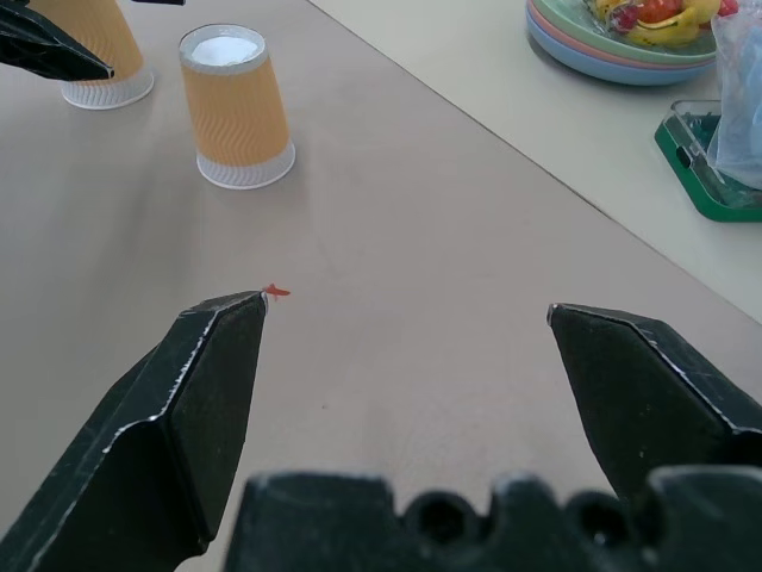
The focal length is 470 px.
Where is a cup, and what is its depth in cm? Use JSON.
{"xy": [244, 148], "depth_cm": 30.8}
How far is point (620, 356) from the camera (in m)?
0.077
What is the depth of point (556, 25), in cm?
41.3
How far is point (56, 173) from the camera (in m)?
0.324
